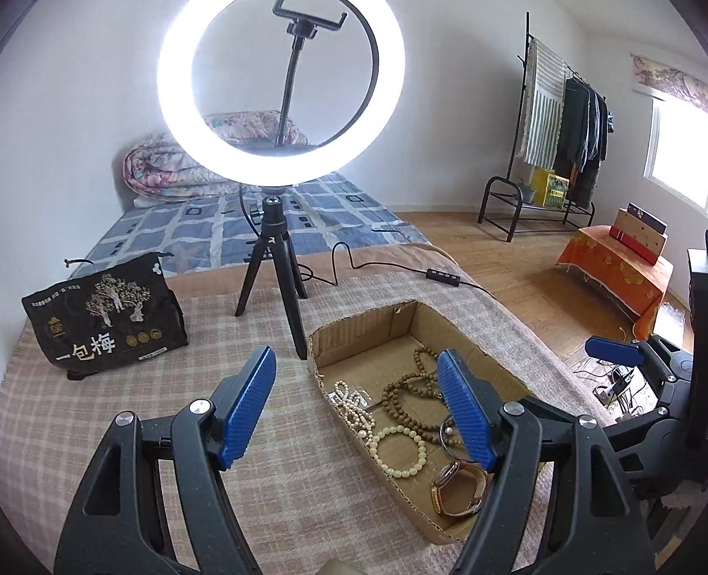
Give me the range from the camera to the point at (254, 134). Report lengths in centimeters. 85.9 cm
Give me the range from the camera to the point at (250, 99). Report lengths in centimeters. 114.8 cm
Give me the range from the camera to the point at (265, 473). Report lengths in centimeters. 22.0 cm
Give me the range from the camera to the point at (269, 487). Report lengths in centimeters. 20.7 cm
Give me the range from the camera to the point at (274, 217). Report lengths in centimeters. 30.9 cm
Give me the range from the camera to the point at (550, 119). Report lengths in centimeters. 136.6 cm
